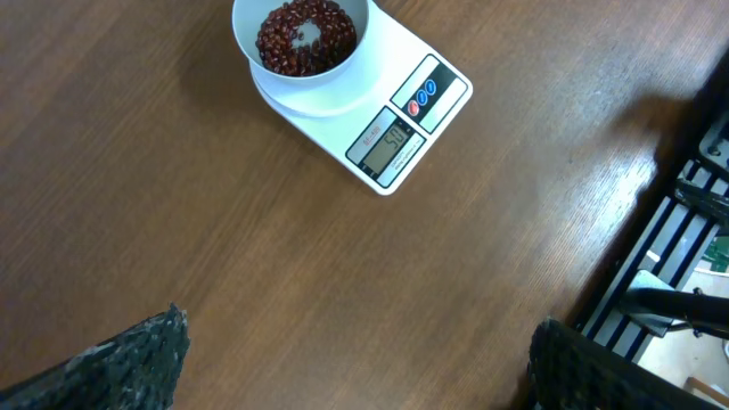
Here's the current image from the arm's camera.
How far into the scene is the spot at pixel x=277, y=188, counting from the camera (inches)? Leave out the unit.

15.4

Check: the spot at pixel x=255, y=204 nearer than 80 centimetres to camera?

Yes

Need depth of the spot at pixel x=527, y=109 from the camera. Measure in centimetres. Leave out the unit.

40.1

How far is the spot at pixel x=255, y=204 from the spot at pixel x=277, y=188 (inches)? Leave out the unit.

1.1

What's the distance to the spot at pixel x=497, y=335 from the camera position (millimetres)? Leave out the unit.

372

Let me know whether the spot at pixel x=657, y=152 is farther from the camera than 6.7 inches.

Yes

